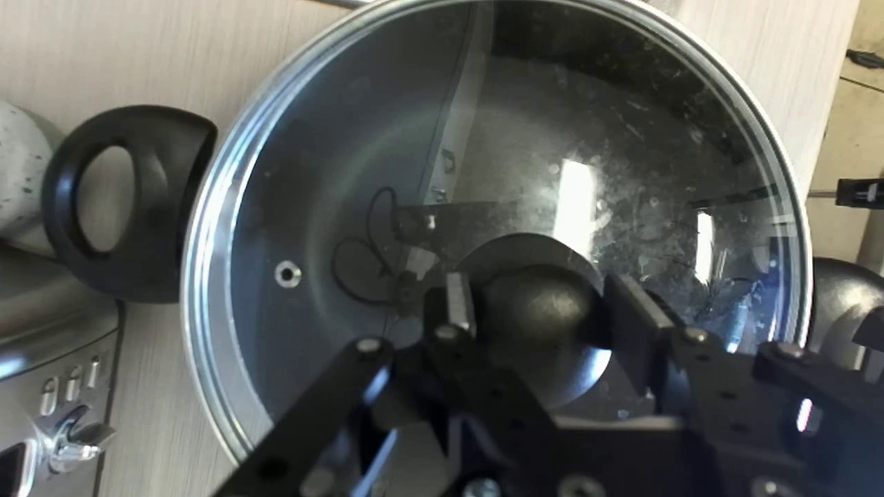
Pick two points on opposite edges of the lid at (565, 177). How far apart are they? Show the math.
Real size: about 23.4 cm
Edges: (186, 256), (774, 134)
Size in the image = sqrt((774 - 186)^2 + (256 - 134)^2) = 601 px
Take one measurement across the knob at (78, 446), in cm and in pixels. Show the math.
Real size: about 2.1 cm
Edges: (57, 431), (94, 458)
Size in the image = sqrt((94 - 57)^2 + (458 - 431)^2) = 46 px
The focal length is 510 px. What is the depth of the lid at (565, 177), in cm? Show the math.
Depth = focal length * real size / size in the image = 510 * 23.4 / 601 = 19.9 cm
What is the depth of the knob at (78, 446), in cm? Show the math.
Depth = focal length * real size / size in the image = 510 * 2.1 / 46 = 23.3 cm
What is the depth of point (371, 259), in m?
0.209
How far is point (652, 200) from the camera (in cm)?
20.9
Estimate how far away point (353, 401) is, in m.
0.100
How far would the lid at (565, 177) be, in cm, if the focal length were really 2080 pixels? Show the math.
Depth = focal length * real size / size in the image = 2080 * 23.4 / 601 = 81.0 cm
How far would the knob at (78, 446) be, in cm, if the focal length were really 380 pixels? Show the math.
Depth = focal length * real size / size in the image = 380 * 2.1 / 46 = 17.3 cm
